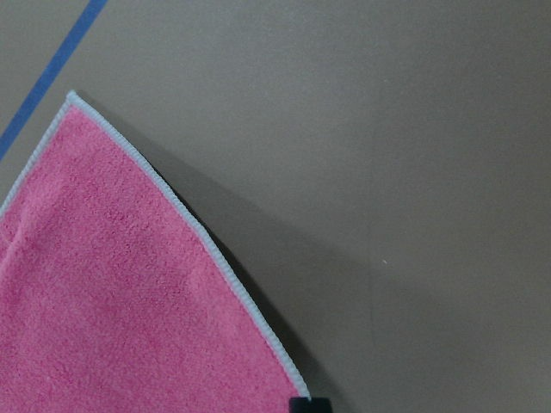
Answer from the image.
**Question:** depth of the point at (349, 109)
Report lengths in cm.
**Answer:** Estimated at 20.5 cm.

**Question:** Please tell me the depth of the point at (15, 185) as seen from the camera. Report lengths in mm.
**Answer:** It's roughly 258 mm from the lens.

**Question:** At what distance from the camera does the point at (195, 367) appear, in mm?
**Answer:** Approximately 214 mm.

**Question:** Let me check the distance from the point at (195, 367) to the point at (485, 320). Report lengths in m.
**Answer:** About 0.151 m.

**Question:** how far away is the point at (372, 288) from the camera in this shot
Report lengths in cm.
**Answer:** Maybe 20.6 cm.

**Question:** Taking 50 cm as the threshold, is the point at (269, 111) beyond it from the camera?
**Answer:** No

